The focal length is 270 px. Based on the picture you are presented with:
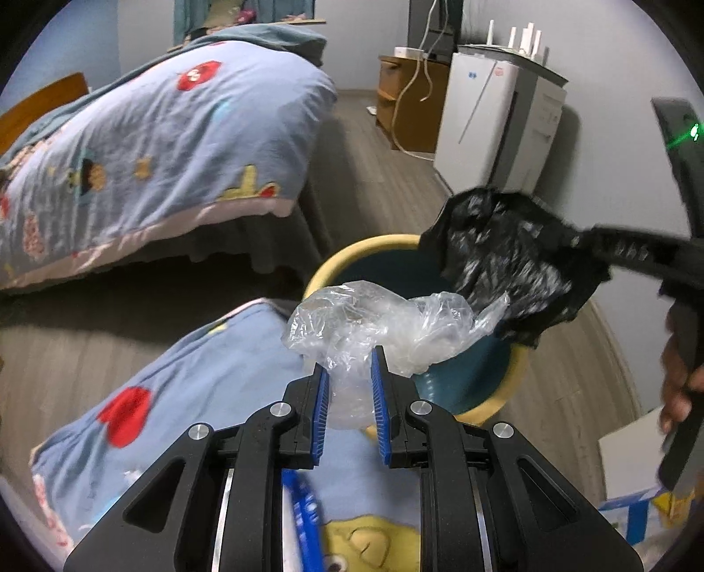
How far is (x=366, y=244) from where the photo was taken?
0.350 meters

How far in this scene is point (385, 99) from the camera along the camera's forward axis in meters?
1.157

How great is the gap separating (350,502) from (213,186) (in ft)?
1.198

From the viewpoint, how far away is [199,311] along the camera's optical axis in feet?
1.898

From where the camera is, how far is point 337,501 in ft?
0.610

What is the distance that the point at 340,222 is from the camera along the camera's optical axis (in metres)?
0.816

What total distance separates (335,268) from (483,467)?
28.2 cm

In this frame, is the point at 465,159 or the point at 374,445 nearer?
the point at 374,445

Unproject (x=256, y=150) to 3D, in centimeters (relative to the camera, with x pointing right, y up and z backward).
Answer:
(-10.6, 15.5, -25.8)

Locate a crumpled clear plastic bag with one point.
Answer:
(374, 321)

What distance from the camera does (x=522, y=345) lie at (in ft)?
0.577

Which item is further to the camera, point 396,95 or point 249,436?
point 396,95

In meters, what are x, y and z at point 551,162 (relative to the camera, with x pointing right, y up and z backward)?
(0.679, 0.438, -0.660)

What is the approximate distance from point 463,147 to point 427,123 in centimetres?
47.6

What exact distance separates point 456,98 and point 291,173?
31.89 inches

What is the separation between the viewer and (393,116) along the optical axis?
3.631ft

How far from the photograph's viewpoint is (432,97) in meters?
0.982

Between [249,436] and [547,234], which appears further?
[547,234]
